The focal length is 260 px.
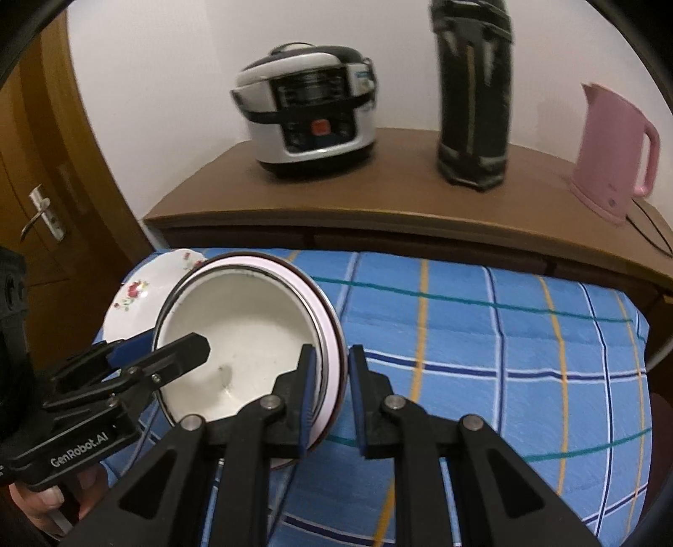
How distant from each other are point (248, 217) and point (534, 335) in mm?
386

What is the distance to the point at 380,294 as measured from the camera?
0.851 ft

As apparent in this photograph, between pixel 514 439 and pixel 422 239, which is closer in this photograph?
pixel 514 439

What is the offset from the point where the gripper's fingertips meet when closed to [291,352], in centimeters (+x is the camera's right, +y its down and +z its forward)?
(-2.4, 0.3, 2.0)

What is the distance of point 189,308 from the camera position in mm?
140

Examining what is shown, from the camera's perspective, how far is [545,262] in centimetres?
25.0

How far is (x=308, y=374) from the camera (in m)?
0.094

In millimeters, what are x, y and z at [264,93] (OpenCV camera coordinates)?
(-85, -254, 260)

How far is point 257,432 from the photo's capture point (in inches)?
2.47

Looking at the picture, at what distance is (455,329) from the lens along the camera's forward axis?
0.719 feet

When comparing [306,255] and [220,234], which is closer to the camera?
[306,255]

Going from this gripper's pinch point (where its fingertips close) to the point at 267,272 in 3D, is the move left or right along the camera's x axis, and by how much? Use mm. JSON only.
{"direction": "left", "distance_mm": 32}

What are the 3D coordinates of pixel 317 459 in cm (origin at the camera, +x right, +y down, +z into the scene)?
(-0.9, 13.2, 16.6)

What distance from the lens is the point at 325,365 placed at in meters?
0.109

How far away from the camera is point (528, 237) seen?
0.236 metres

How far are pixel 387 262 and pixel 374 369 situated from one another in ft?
0.425

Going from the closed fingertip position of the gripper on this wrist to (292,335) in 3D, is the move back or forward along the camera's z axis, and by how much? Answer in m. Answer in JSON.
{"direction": "forward", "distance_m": 0.019}

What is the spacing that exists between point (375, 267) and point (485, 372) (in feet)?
0.531

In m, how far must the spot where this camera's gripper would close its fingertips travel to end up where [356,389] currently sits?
0.042

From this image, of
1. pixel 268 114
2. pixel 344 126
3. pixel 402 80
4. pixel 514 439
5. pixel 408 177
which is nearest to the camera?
pixel 514 439

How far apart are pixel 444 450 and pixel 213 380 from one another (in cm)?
14.1

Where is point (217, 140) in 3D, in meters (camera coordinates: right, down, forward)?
(-0.307, -0.400, 0.573)

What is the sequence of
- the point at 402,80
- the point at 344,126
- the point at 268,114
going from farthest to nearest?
the point at 402,80, the point at 344,126, the point at 268,114

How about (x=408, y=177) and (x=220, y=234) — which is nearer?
(x=408, y=177)

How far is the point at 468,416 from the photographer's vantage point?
65 mm

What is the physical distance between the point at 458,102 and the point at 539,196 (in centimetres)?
19.3

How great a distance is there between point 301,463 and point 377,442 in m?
0.141
